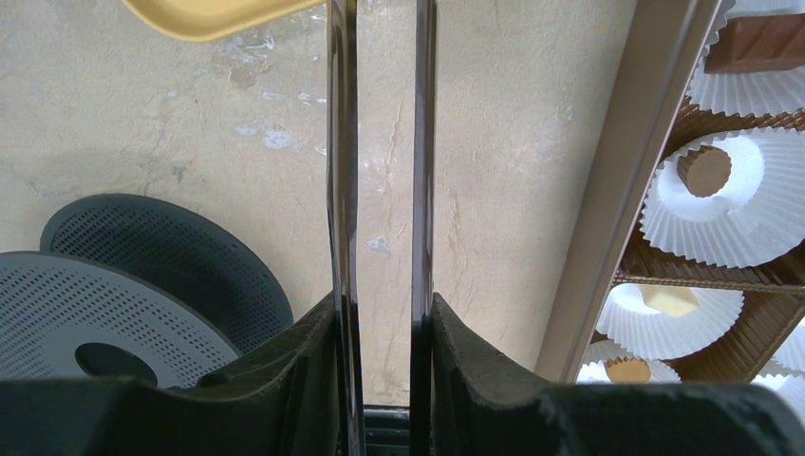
Q1. Sweeping your eyes across this photo in one direction, from which side, right or left, should you start so that the grey perforated spool located at (74,303) is seen before the chocolate located at (761,42)?
A1. left

Q2. Compared with the spot now at the image centre, does the yellow tray located at (199,21) slip out of the picture earlier or later when the camera turns right?
A2. earlier

Q3. Which side of the grey perforated spool located at (74,303), right or left from the camera's view, is nearer to the chocolate located at (761,42) for a hand to reach in?
A3. right

Q4. Suppose the planner flips the frame vertically. Which side, left or right, holds the yellow tray located at (199,21)?
A4. left

